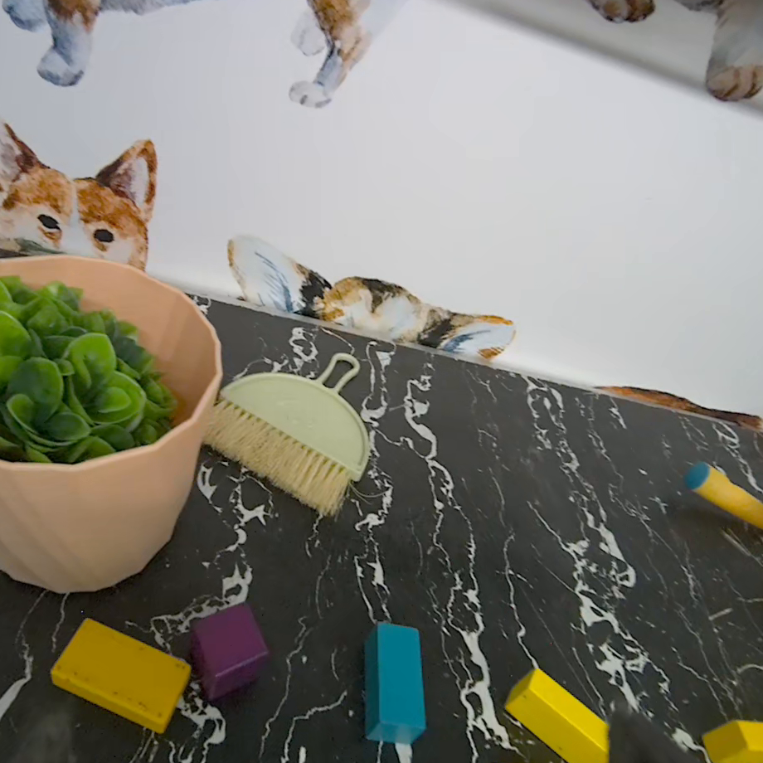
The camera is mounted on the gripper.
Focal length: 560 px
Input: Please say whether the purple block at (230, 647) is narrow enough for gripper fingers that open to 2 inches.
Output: yes
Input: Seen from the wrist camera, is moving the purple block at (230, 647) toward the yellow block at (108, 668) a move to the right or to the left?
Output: left
